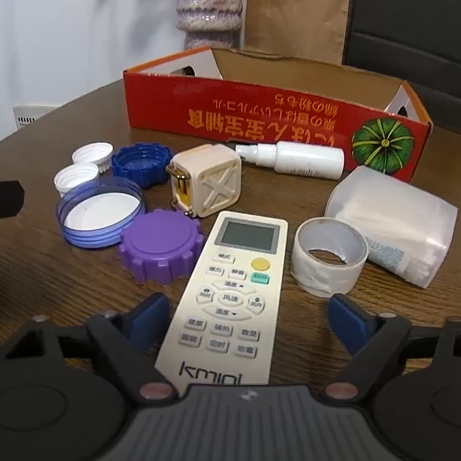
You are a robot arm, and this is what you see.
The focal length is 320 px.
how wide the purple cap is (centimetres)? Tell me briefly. The purple cap: about 5.0 cm.
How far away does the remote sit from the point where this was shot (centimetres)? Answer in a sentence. It's roughly 15.3 cm from the lens.
